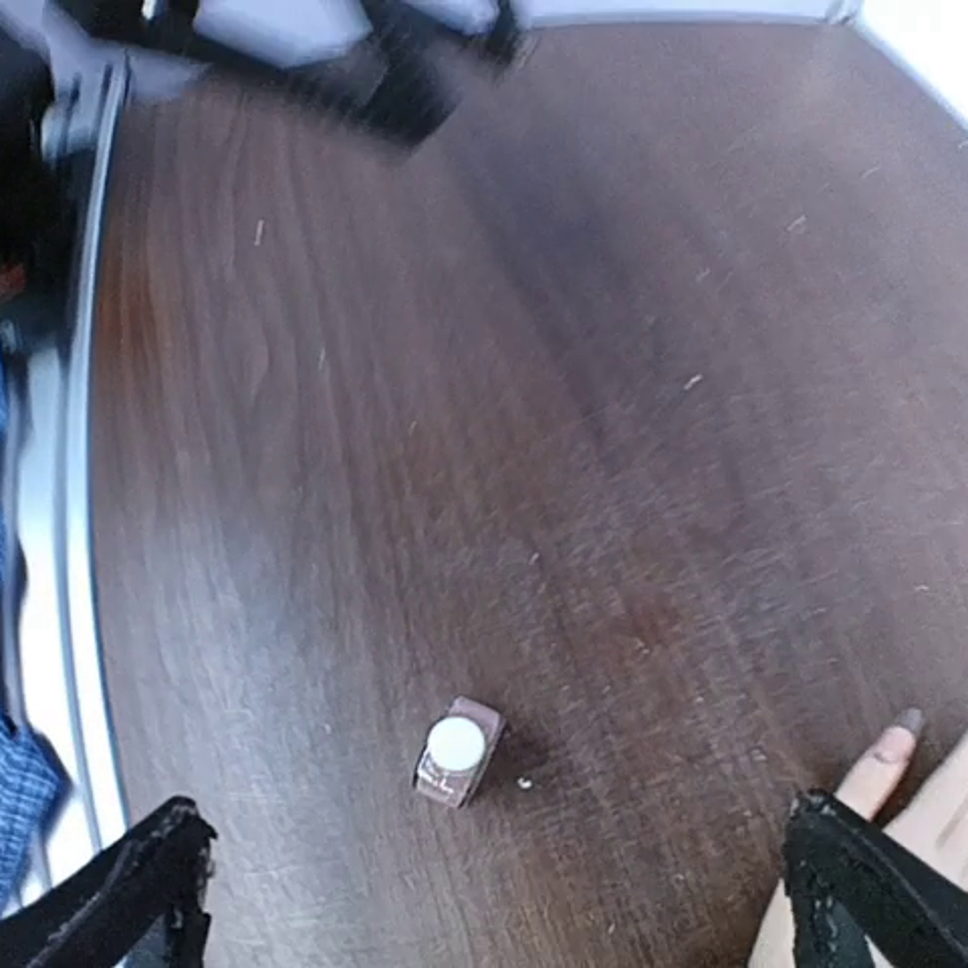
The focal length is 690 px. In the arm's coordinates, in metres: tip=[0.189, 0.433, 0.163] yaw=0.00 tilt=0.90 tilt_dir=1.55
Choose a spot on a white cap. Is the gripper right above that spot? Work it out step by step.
White cap: pixel (458, 745)
Where the gripper would land: (490, 827)
Gap right in the picture ≈ -0.009 m
Gap up in the picture ≈ 0.025 m
Picture right, in the arm's axes = (cos(yaw), sin(yaw)) = (cos(0.00), sin(0.00)) = (1.000, 0.000)
Picture up, in the arm's axes = (-sin(yaw), cos(yaw)) = (0.000, 1.000)
Move = gap right * picture right + gap up * picture up = -0.009 * (1.000, 0.000) + 0.025 * (0.000, 1.000) = (-0.009, 0.025) m
New position = tip + move = (0.189, 0.433) + (-0.009, 0.025) = (0.180, 0.458) m
Distance to move = sqrt((-0.009)^2 + 0.025^2) = 0.027 m
Lined up (within 0.02 m)? 0.027 >= 0.02, so no
